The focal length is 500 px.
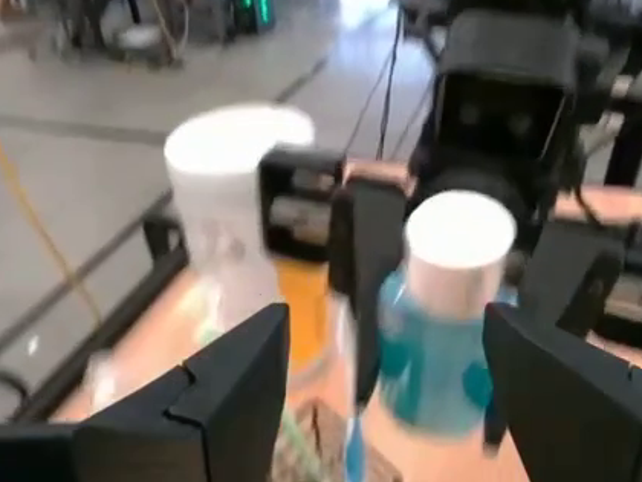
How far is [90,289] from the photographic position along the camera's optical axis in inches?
72.19

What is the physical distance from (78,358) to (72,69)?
4.258 meters

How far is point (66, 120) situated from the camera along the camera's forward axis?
3.177 meters

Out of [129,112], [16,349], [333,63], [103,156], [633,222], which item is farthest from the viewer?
[333,63]

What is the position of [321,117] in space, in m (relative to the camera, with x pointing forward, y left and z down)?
(2.928, -0.007, -0.734)

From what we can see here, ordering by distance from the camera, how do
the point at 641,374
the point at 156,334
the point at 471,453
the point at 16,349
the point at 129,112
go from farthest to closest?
the point at 129,112, the point at 16,349, the point at 156,334, the point at 471,453, the point at 641,374

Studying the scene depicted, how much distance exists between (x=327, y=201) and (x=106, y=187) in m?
2.483

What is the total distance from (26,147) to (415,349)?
3313mm

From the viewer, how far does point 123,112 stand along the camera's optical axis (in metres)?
3.234

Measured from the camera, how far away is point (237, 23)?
4.298 metres

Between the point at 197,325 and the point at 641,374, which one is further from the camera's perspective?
the point at 197,325

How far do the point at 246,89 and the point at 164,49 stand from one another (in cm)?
101.6

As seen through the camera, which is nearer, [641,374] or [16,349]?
[641,374]

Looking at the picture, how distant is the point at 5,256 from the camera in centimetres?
204.8

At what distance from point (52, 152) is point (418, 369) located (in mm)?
3142

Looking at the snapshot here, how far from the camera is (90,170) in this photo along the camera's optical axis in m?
2.613

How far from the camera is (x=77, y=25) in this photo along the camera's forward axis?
3.992 meters

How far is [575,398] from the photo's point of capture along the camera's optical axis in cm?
7.1

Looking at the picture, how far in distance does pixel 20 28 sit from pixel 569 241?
588.7 centimetres

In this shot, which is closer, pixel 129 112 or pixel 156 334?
pixel 156 334

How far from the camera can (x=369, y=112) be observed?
2.919 meters

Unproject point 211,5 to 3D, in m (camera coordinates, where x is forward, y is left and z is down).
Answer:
(4.076, 0.901, -1.946)

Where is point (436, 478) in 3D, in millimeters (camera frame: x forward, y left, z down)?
(351, -82, 169)
